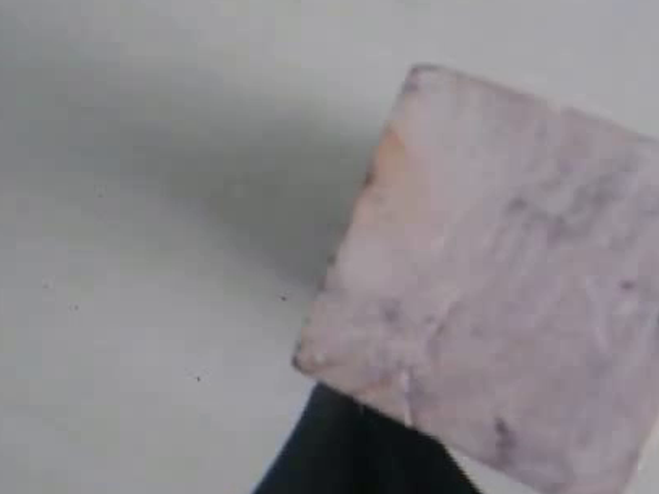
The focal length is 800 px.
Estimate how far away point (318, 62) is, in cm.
34.8
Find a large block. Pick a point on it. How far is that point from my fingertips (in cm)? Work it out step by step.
Where the fingertips would meet: at (360, 442), depth ≈ 12.0 cm
Large block: at (523, 266), depth ≈ 8.6 cm
Forward = object depth − fingertip depth = 8.6 − 12.0 = -3.4 cm
Right of the fingertips ≈ 1.7 cm
Down from the fingertips ≈ -2.9 cm
Total distance = √(forward² + right² + down²) = √((-3.4)² + 1.7² + (-2.9)²) = 4.8 cm
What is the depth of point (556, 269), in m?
0.085
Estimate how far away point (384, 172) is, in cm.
9.2
